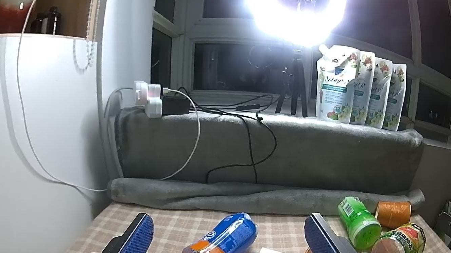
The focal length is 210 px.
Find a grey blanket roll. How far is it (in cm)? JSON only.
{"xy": [168, 195], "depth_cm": 43.6}
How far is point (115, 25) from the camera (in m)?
0.414
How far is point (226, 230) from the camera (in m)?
0.301
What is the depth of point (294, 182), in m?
0.460
